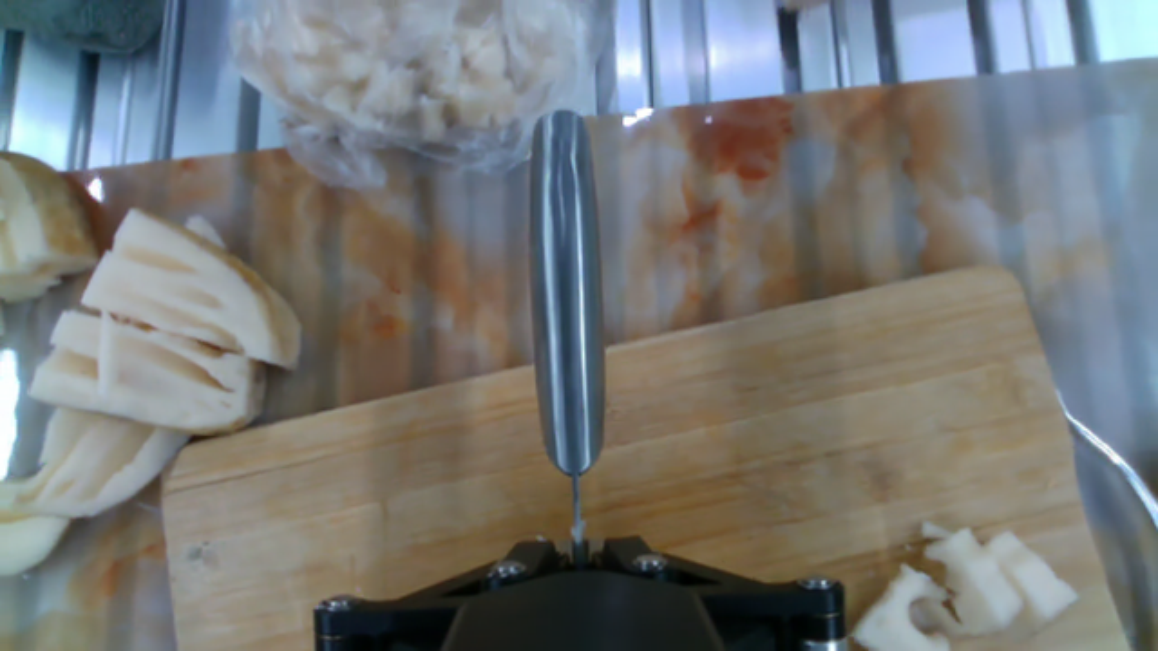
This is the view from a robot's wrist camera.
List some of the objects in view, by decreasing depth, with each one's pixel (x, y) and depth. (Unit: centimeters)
white vegetable piece: [198, 225]; 34.6 cm
white vegetable piece: [44, 230]; 34.0 cm
white vegetable piece: [431, 113]; 33.6 cm
white vegetable piece: [484, 53]; 33.2 cm
white vegetable piece: [389, 93]; 33.2 cm
clear plastic bag: [458, 82]; 33.2 cm
white vegetable piece: [442, 66]; 32.9 cm
white vegetable piece: [26, 541]; 31.1 cm
white vegetable piece: [163, 275]; 30.9 cm
white vegetable piece: [91, 463]; 30.5 cm
white vegetable piece: [158, 378]; 30.3 cm
wooden cutting board: [793, 442]; 30.2 cm
white vegetable piece: [107, 357]; 29.6 cm
white vegetable piece: [985, 601]; 26.6 cm
white vegetable piece: [1044, 594]; 26.2 cm

